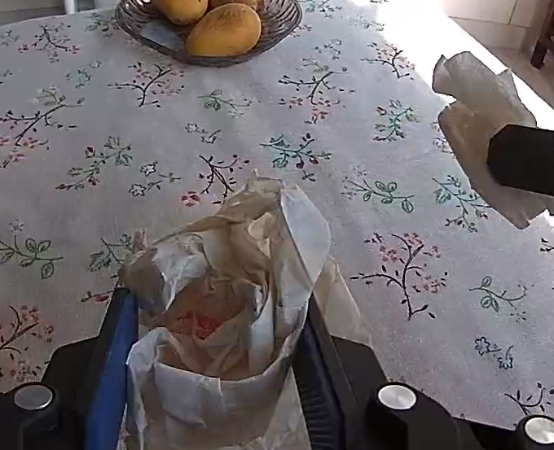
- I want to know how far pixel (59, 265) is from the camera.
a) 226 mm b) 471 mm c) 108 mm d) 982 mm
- a
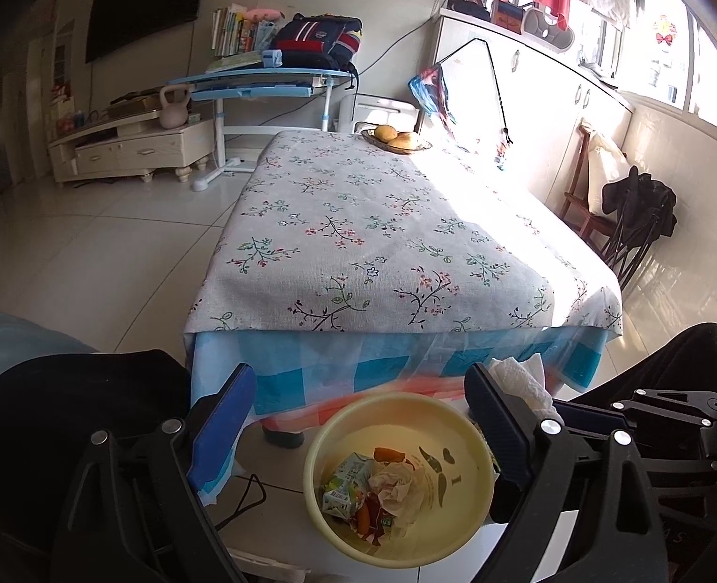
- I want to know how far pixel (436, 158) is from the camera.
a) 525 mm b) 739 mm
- a
